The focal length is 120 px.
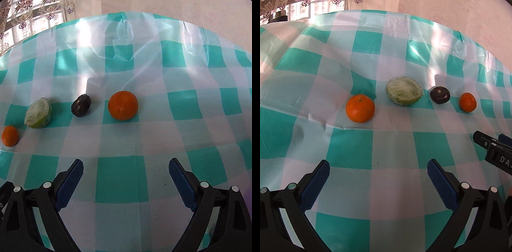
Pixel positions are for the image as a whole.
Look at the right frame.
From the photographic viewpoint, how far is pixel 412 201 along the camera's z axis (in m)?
0.106

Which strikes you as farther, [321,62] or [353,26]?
[353,26]

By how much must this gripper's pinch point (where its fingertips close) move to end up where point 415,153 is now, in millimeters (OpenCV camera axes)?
(47, -1, 17)

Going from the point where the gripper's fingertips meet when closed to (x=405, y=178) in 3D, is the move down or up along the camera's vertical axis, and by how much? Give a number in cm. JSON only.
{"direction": "down", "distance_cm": 2.3}

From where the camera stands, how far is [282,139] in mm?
95

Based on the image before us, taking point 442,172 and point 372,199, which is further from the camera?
point 372,199

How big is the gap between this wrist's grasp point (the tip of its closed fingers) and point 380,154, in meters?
0.011

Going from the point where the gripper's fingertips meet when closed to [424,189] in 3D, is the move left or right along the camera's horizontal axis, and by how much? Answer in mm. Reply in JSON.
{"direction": "right", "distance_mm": 52}

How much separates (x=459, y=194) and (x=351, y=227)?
10.0cm

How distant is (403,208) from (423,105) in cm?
17.7

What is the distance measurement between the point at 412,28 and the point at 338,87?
0.213 metres

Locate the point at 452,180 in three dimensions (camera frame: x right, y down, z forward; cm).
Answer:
(4.9, 4.0, 7.1)

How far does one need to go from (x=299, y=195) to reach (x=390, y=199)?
0.088 meters

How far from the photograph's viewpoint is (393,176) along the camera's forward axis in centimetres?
12.4

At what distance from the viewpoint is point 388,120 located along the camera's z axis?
0.179 meters

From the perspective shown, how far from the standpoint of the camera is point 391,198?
0.107m

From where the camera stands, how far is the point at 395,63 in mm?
221

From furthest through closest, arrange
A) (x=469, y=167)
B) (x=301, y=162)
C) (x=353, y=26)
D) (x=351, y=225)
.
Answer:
(x=353, y=26), (x=469, y=167), (x=301, y=162), (x=351, y=225)

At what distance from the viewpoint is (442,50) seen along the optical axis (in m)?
0.222

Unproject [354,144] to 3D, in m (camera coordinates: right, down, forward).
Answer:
(-0.039, 0.023, 0.146)

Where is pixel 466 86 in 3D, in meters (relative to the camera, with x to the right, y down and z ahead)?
(0.216, -0.103, 0.254)

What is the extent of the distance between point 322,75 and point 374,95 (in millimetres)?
103

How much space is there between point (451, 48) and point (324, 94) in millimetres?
298

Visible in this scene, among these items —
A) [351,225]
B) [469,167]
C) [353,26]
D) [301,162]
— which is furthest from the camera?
[353,26]

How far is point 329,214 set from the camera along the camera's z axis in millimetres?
85

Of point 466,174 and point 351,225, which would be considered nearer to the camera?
point 351,225

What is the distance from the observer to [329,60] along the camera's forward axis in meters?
0.145
